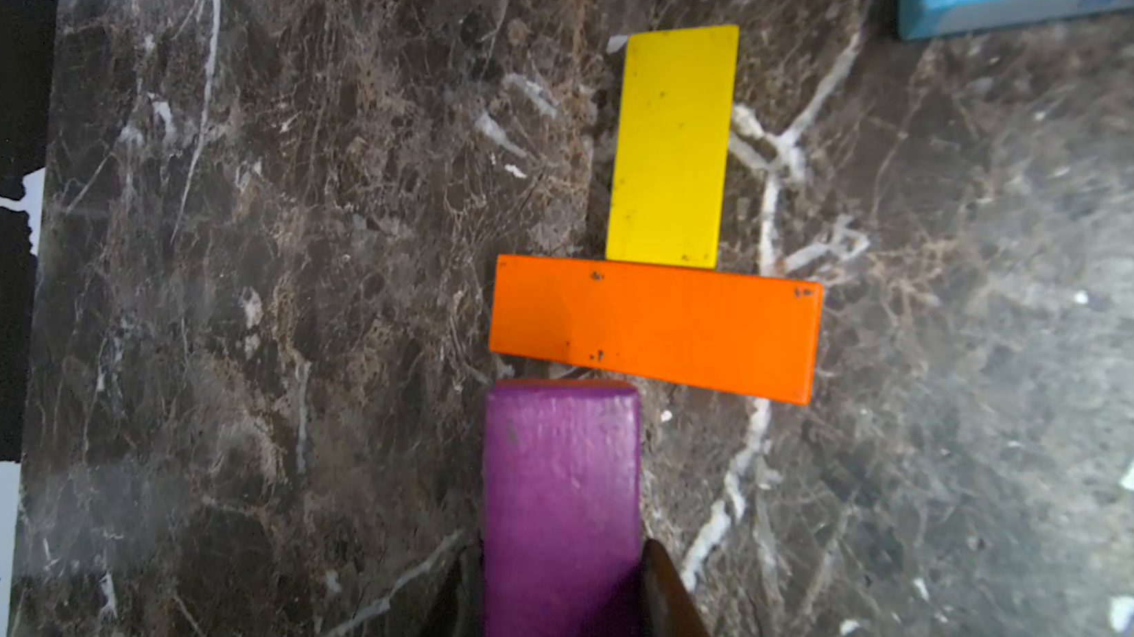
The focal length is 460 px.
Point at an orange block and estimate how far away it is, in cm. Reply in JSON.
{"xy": [654, 326], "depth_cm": 12.6}
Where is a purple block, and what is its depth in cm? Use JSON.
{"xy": [562, 472], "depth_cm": 8.7}
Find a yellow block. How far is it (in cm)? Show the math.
Location: (673, 144)
Endpoints: (617, 136), (727, 148)
Apparent span = √((727 - 617)² + (148 - 136)²) = 111 px
Physical span ≈ 3.0 cm
Distance = focal length · physical span / apparent span = 460 · 3.0 / 111 = 12.4 cm
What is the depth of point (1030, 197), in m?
0.110
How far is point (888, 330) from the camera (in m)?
0.119
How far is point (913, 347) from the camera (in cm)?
11.7
